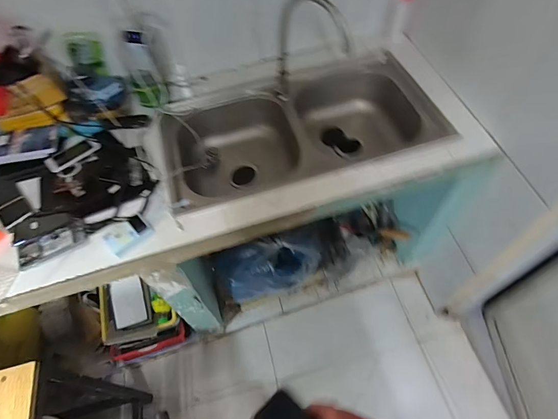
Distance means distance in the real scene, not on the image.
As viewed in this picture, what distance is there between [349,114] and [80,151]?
0.797 m

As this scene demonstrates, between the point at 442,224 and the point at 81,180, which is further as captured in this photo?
the point at 442,224

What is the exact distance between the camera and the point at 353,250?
1.283 meters

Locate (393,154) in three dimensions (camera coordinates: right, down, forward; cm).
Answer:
(29.7, -14.1, 88.6)

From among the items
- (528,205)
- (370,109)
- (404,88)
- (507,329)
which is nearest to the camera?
(528,205)

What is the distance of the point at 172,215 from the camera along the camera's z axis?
2.703 ft

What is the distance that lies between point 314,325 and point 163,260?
0.794 metres

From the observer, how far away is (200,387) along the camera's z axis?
4.404 ft

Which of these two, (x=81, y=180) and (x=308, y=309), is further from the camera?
(x=308, y=309)

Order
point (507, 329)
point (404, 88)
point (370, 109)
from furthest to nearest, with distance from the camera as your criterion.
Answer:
point (507, 329)
point (370, 109)
point (404, 88)

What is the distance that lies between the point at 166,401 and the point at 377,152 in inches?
46.99

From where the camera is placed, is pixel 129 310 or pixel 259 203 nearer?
pixel 259 203

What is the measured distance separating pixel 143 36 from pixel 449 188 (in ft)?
3.066

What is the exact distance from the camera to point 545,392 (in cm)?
108.2

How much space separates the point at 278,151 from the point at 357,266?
680 millimetres

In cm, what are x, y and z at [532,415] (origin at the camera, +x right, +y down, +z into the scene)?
(84.8, 68.8, 114.4)

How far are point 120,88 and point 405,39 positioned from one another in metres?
0.847

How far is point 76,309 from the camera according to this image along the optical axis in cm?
129.4

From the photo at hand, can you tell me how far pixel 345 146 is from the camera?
1.125 m

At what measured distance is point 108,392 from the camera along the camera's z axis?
1.259 meters

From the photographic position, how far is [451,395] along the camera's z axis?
4.147ft

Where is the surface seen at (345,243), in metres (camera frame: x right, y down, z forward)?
(0.249, 0.127, 1.269)

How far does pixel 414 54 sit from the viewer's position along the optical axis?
3.391ft
